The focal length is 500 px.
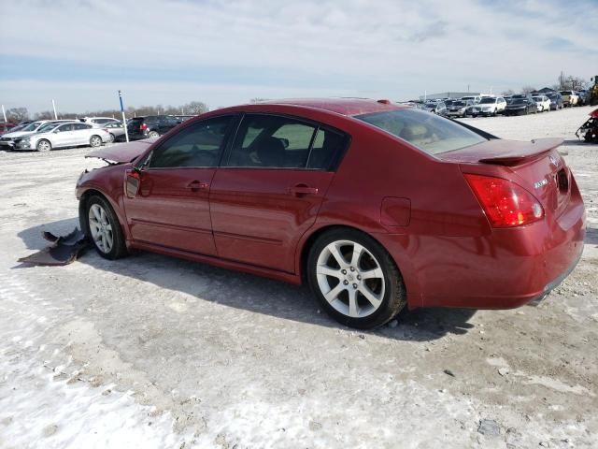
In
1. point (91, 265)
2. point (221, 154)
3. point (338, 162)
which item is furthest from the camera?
point (91, 265)

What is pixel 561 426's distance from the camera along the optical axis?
2.36m

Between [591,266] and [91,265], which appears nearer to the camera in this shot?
[591,266]

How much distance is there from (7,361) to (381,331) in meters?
2.45

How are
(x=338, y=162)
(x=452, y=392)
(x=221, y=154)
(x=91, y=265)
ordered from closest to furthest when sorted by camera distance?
(x=452, y=392), (x=338, y=162), (x=221, y=154), (x=91, y=265)

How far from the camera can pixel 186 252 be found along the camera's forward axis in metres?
4.39

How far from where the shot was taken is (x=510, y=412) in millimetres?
2475

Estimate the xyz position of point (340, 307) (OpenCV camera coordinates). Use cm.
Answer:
(29, 57, 347)

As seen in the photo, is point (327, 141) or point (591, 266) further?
point (591, 266)

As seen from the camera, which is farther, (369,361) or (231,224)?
(231,224)

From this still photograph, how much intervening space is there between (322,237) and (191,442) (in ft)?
5.09

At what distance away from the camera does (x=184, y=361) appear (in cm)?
312

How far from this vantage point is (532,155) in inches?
116

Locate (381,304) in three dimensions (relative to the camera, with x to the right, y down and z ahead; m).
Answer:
(0.54, 0.52, 3.25)

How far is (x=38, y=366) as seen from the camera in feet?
10.3

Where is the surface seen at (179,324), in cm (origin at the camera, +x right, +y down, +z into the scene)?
(-87, 73, 366)

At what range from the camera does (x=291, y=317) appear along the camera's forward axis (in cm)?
368

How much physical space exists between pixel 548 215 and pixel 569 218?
1.20 ft

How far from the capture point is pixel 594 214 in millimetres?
5973

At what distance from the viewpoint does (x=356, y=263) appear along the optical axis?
10.8ft

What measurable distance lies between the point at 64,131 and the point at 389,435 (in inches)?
1032

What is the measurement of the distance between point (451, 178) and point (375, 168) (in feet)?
1.62

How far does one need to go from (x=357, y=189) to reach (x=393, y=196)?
256 millimetres
